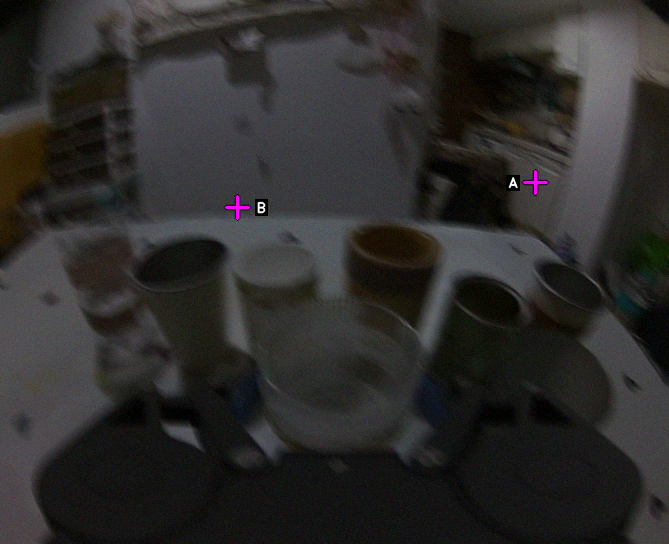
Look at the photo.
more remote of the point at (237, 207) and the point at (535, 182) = The point at (535, 182)
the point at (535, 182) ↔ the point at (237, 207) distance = 1.818 m
